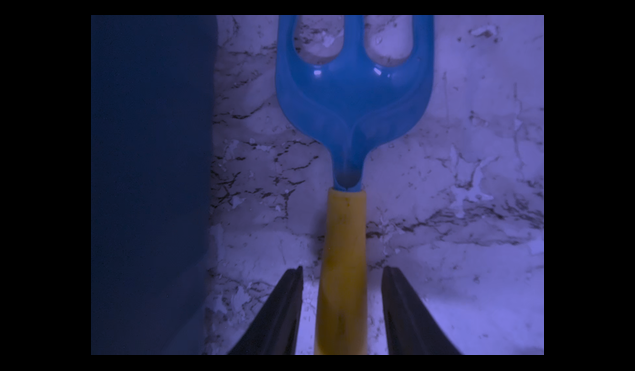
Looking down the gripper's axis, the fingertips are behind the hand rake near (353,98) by 1.4 inches.
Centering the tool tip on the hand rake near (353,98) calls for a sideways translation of 0.3 inches to the right.
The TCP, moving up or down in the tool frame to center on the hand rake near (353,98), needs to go 2.6 inches up.
